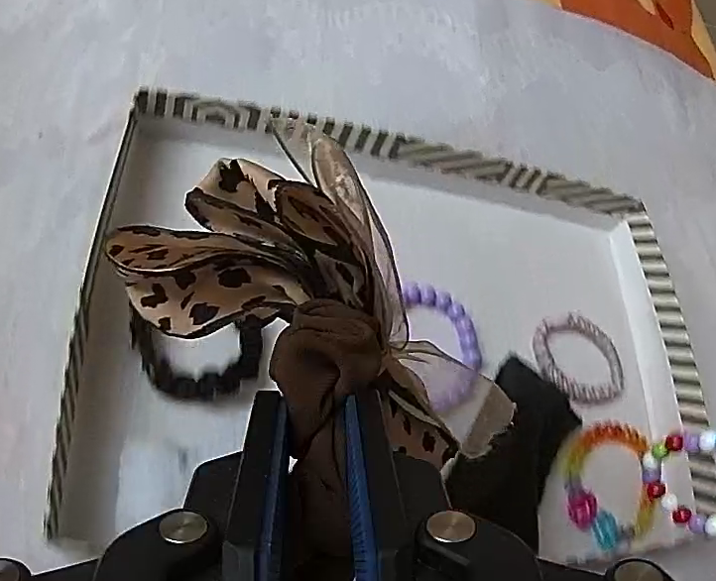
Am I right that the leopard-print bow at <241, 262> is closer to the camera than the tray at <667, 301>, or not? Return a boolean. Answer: true
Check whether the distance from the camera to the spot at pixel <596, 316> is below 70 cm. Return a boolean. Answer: true
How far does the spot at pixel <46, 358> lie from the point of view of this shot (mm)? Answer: about 249 mm
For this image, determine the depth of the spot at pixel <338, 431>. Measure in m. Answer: about 0.116 m
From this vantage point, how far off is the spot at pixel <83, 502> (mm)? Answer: about 219 mm
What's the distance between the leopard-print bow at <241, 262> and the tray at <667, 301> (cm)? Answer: about 31.8 cm
